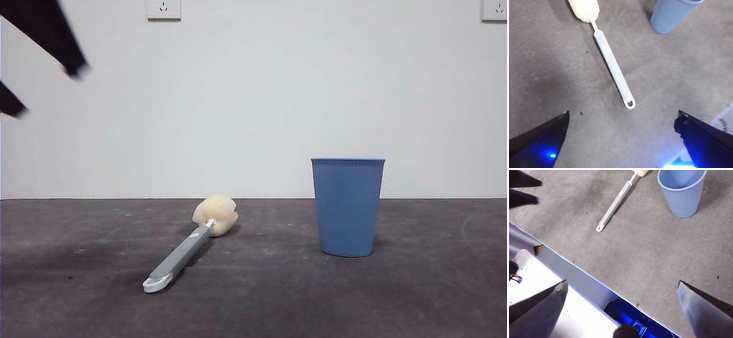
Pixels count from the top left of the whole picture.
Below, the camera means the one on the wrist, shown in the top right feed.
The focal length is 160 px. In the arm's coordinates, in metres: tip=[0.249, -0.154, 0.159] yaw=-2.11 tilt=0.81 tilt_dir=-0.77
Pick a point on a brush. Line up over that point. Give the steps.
Brush: pixel (614, 68)
Going straight down, the gripper lands at: (602, 136)
Error right in the image ≈ 0.014 m
Error up in the image ≈ 0.121 m
Image right, in the arm's axes = (cos(yaw), sin(yaw)) = (cos(-2.11), sin(-2.11)) = (-0.513, -0.858)
Image up, in the arm's axes = (-sin(yaw), cos(yaw)) = (0.858, -0.513)
Move = error right × image right + error up × image up = 0.014 × (-0.513, -0.858) + 0.121 × (0.858, -0.513) = (0.097, -0.074) m
New position = tip + move = (0.249, -0.154) + (0.097, -0.074) = (0.346, -0.228) m
Distance to move = √(0.097² + (-0.074)²) = 0.122 m
Lined up before moving (within 0.02 m)? 0.122 ≥ 0.02, so no
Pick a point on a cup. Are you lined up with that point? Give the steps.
Cup: pixel (671, 15)
Going straight down, the gripper lands at: (602, 136)
Error right in the image ≈ 0.119 m
Error up in the image ≈ 0.227 m
Image right, in the arm's axes = (cos(yaw), sin(yaw)) = (cos(-2.11), sin(-2.11)) = (-0.513, -0.858)
Image up, in the arm's axes = (-sin(yaw), cos(yaw)) = (0.858, -0.513)
Move = error right × image right + error up × image up = 0.119 × (-0.513, -0.858) + 0.227 × (0.858, -0.513) = (0.134, -0.219) m
New position = tip + move = (0.249, -0.154) + (0.134, -0.219) = (0.383, -0.373) m
Distance to move = √(0.134² + (-0.219)²) = 0.257 m
Lined up (within 0.02 m)? 0.257 ≥ 0.02, so no
